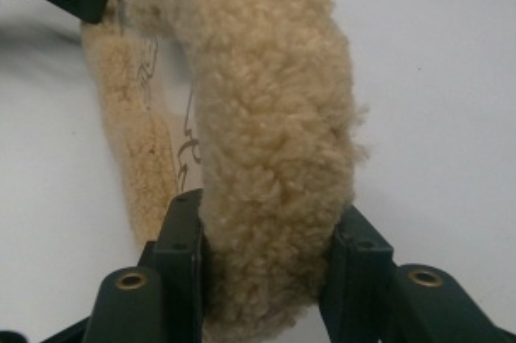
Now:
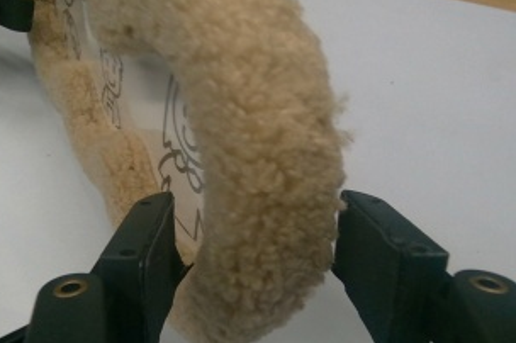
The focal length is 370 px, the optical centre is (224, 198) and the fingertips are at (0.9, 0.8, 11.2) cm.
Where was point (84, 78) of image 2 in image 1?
[122, 55]
